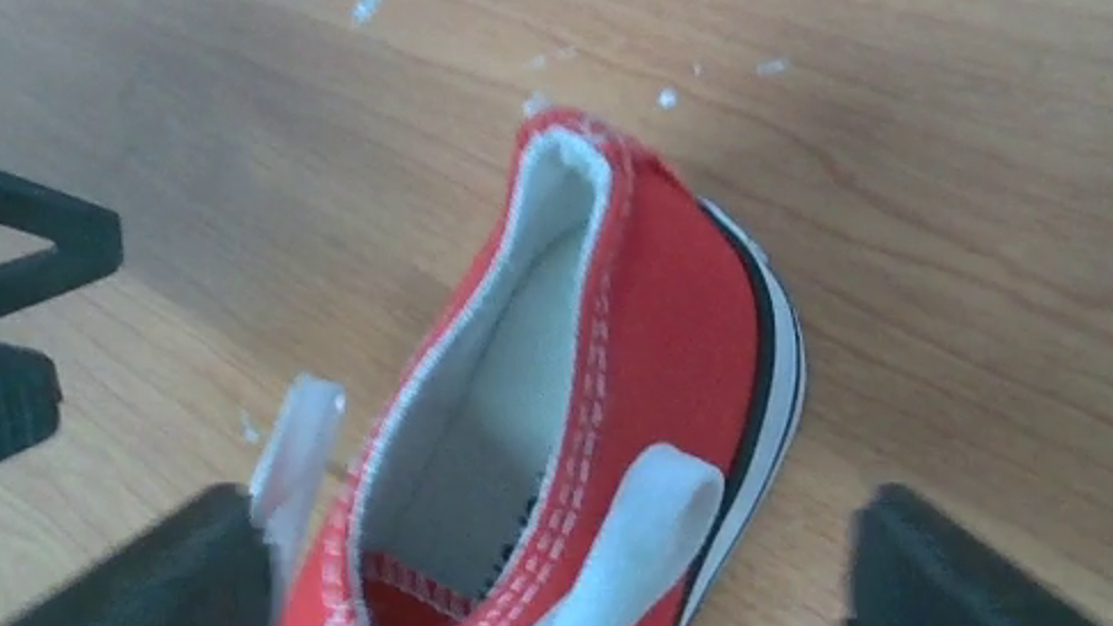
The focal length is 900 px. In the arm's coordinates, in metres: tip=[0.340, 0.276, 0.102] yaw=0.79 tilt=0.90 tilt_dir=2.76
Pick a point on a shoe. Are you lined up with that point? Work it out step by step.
Shoe: pixel (570, 462)
Spot straight below the gripper: (667, 537)
Gap right in the picture ≈ -0.011 m
Gap up in the picture ≈ 0.010 m
Picture right, in the arm's axes = (cos(yaw), sin(yaw)) = (cos(0.79), sin(0.79)) = (0.704, 0.710)
Picture up, in the arm's axes = (-sin(yaw), cos(yaw)) = (-0.710, 0.704)
Move = gap right × picture right + gap up × picture up = -0.011 × (0.704, 0.710) + 0.010 × (-0.710, 0.704) = (-0.015, -0.001) m
Target = tip + move = (0.340, 0.276) + (-0.015, -0.001) = (0.325, 0.275) m
Distance to move = √((-0.015)² + (-0.001)²) = 0.015 m
Lined up (within 0.02 m)? 0.015 < 0.02, so yes
